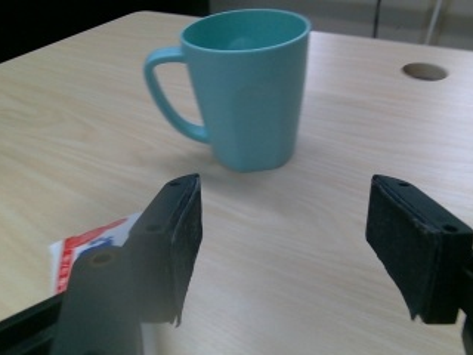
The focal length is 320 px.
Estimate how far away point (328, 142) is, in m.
0.28
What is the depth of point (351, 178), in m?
0.25
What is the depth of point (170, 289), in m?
0.07
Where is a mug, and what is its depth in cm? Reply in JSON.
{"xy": [247, 89], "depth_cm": 20.1}
